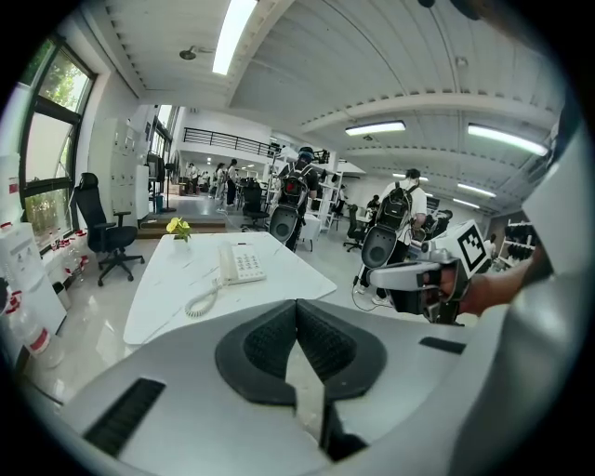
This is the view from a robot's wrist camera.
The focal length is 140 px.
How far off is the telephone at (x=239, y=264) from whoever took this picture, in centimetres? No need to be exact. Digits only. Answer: 52
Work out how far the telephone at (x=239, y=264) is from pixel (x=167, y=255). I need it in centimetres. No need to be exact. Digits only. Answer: 36
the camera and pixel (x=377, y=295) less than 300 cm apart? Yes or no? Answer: yes
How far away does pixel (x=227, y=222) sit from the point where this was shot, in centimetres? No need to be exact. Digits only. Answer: 321
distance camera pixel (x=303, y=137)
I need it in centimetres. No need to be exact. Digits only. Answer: 353
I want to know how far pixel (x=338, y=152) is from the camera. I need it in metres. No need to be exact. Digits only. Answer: 4.28
